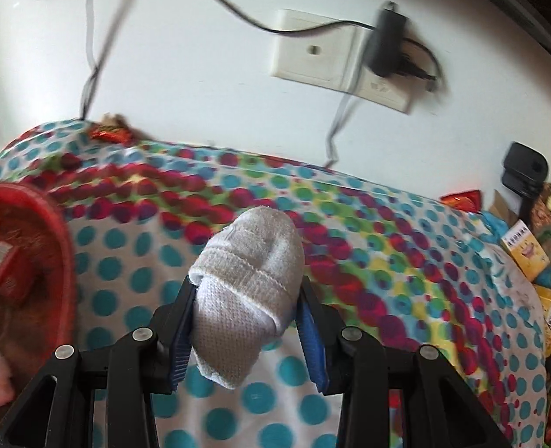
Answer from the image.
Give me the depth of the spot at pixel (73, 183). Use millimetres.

266

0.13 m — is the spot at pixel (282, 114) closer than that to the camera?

No

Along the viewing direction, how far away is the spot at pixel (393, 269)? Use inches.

10.8

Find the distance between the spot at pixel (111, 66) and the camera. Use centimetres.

27.6

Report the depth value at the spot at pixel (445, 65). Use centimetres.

24.5

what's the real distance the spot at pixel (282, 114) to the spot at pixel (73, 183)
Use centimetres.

28.4

